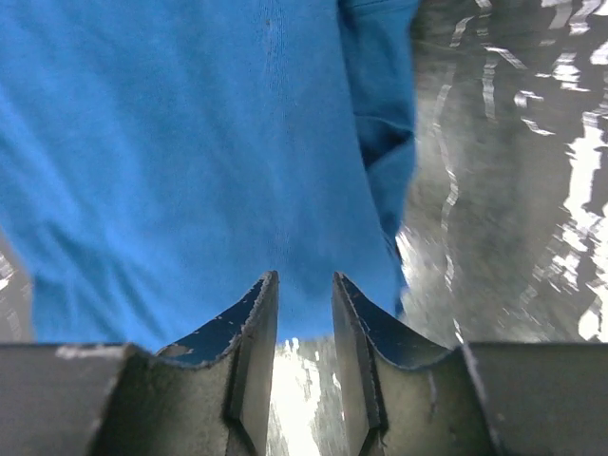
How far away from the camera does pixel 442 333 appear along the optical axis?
0.218m

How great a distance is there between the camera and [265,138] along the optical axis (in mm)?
154

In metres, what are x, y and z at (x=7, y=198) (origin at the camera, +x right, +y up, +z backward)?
(-0.164, 0.019, -0.200)

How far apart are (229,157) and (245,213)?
1.00 inches

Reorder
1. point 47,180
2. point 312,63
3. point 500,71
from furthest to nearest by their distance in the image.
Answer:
point 47,180 > point 500,71 > point 312,63

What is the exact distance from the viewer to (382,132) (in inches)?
6.25

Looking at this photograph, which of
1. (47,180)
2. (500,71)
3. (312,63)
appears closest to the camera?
(312,63)

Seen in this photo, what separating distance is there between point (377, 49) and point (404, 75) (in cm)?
1.6

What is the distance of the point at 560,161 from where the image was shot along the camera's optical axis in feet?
0.569

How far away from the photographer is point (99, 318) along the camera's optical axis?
0.678 feet

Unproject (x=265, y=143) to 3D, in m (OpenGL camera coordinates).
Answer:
(-0.018, 0.037, -0.155)

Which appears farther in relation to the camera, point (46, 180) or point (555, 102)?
point (46, 180)

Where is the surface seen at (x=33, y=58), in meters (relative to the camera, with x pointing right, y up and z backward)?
(-0.123, 0.078, -0.165)

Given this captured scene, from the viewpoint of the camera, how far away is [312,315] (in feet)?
0.602

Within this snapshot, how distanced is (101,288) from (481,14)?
0.228m

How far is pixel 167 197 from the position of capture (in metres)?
0.174

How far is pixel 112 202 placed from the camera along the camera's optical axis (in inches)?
7.28

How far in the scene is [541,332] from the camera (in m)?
0.209

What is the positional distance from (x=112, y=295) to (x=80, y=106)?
0.320 feet

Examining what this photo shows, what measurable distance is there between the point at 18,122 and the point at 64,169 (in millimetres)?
29

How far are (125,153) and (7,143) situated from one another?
6.9cm

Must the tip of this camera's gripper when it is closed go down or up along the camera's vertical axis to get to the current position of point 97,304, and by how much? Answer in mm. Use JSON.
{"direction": "down", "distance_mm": 21}

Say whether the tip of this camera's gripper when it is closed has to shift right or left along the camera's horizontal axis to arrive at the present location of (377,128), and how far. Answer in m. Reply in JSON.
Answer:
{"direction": "right", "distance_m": 0.031}

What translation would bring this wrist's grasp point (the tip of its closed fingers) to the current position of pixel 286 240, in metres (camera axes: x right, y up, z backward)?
(-0.008, 0.015, -0.018)

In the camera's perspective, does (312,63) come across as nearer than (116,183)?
Yes

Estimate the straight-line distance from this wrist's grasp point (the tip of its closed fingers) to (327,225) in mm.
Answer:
27

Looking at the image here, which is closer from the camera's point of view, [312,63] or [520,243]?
[312,63]
